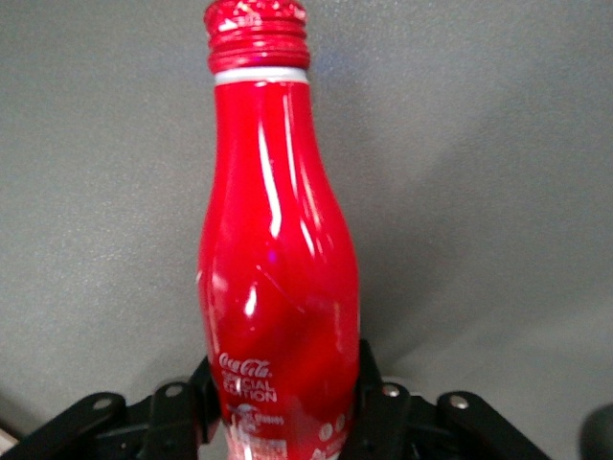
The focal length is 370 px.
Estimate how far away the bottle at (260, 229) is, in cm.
10.5
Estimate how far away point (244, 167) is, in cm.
9.8
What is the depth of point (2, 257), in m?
0.147
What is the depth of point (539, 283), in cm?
14.5
